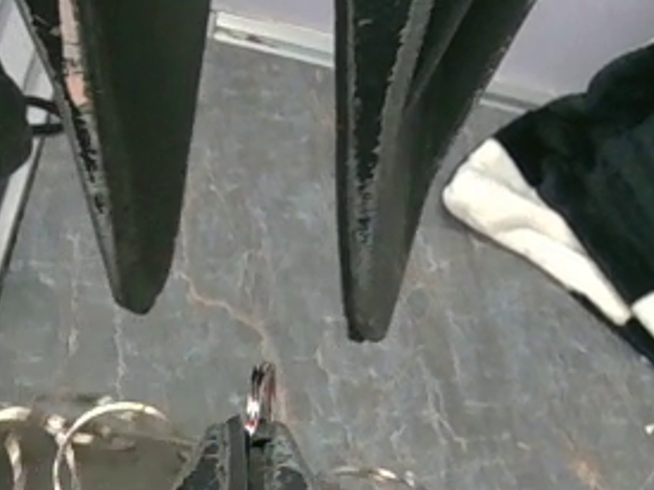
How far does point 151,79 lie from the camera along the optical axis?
172 mm

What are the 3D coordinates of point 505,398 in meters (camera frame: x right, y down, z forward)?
(0.100, 0.088, 0.586)

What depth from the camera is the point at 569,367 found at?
611 millimetres

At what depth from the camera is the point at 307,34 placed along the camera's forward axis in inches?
28.36

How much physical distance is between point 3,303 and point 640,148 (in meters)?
0.383

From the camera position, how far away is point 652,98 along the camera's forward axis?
2.113 feet

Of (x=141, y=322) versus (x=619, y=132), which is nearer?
(x=141, y=322)

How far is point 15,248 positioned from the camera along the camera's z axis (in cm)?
55.4

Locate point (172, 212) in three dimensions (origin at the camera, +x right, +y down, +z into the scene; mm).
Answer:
(-28, -6, 184)

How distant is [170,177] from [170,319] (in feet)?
1.249

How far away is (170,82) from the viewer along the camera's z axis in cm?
17.9

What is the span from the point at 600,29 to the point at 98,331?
440mm

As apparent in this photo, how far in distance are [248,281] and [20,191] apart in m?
0.139

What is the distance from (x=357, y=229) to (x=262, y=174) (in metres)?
0.481

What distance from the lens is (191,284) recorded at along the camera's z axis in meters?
0.572

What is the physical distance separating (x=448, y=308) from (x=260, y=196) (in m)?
0.130

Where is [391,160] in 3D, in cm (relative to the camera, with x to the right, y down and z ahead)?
(0.9, -1.2, 15.3)

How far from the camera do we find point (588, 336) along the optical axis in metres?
0.629

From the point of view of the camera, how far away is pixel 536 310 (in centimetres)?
63.0
